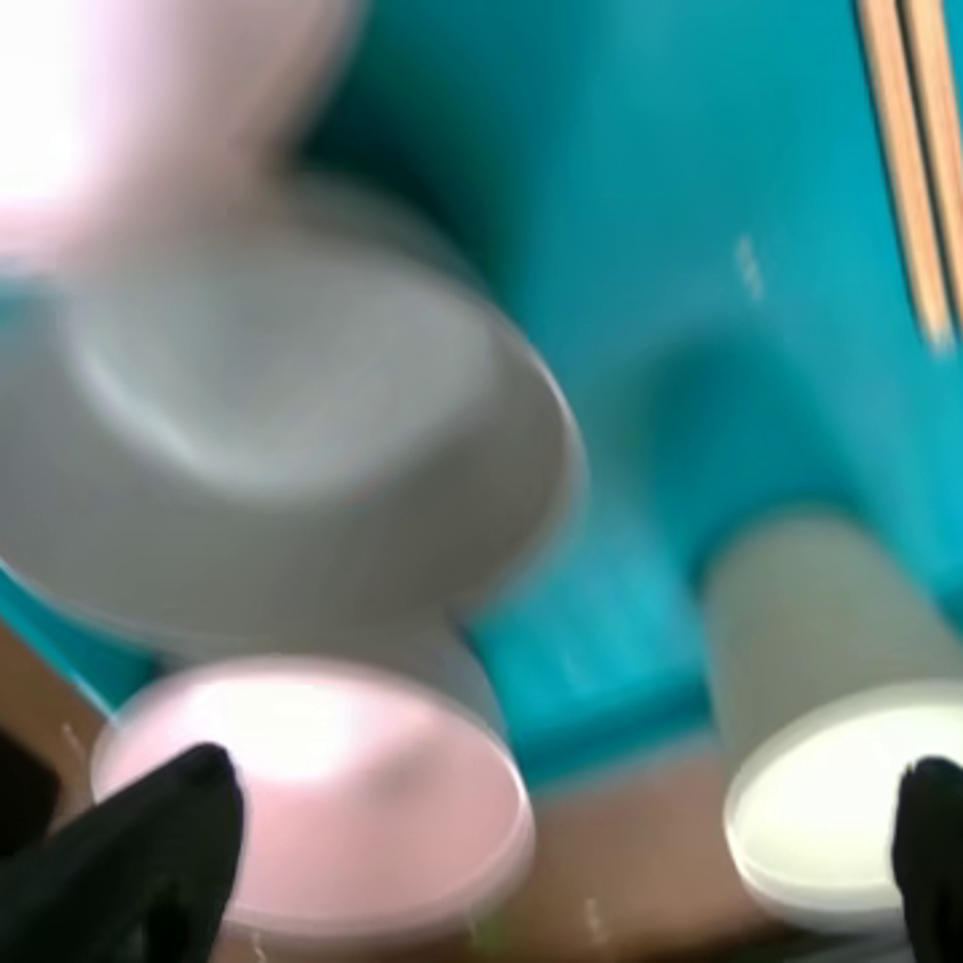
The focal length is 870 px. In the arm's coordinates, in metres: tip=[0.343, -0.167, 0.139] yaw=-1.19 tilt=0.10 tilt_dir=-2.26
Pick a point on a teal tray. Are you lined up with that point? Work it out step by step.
Teal tray: at (632, 143)
Where the gripper would land: (544, 324)
Error right in the image ≈ 0.019 m
Error up in the image ≈ 0.043 m
Image right, in the arm's axes = (cos(yaw), sin(yaw)) = (cos(-1.19), sin(-1.19)) = (0.372, -0.928)
Image up, in the arm's axes = (-sin(yaw), cos(yaw)) = (0.928, 0.372)
Move = error right * image right + error up * image up = 0.019 * (0.372, -0.928) + 0.043 * (0.928, 0.372) = (0.047, -0.002) m
Target = tip + move = (0.343, -0.167) + (0.047, -0.002) = (0.390, -0.169) m
Length of the move = sqrt(0.047^2 + (-0.002)^2) = 0.047 m
Lined up (within 0.02 m)? 0.047 >= 0.02, so no
